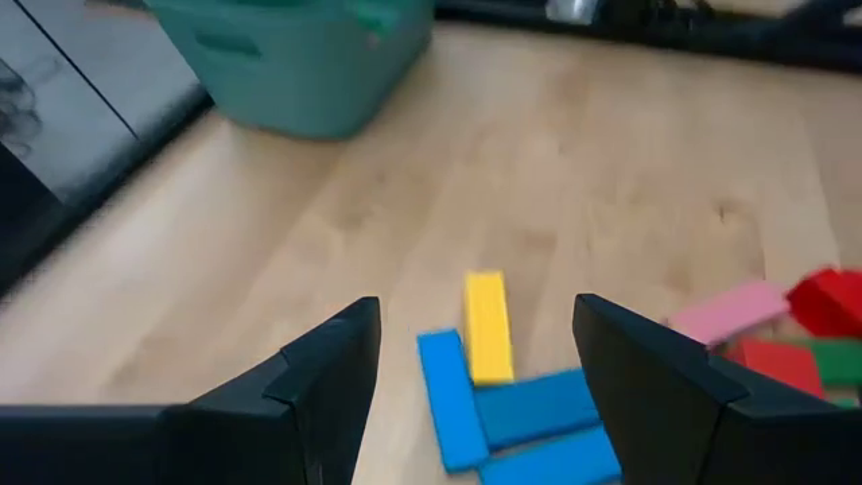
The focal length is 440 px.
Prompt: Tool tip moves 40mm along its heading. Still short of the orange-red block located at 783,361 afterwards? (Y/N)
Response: Y

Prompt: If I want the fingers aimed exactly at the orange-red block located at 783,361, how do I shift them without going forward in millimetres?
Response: 147 right and 60 down

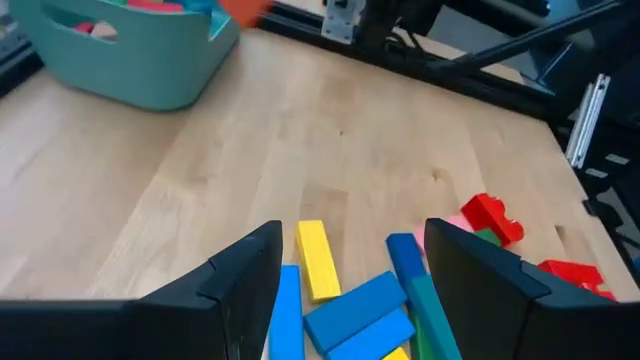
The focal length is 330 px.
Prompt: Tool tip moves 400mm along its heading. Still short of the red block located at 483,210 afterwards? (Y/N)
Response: N

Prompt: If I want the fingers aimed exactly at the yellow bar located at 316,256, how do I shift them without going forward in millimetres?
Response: 16 left and 100 down

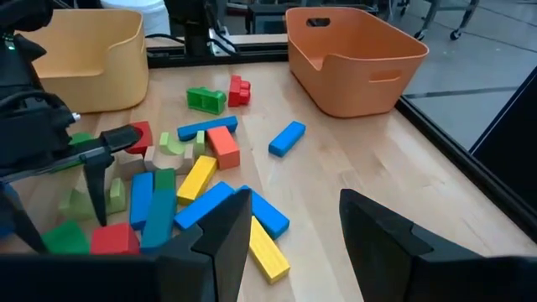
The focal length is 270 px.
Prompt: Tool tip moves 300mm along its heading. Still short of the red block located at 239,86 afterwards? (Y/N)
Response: Y

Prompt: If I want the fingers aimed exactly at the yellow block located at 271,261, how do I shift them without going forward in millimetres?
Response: 10 left and 143 down

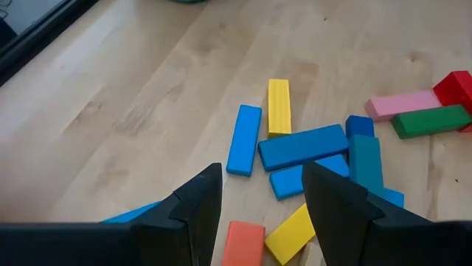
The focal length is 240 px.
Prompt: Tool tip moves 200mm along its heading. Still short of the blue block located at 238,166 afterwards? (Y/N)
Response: N

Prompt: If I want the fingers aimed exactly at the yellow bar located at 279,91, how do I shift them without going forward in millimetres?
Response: 36 right and 9 up

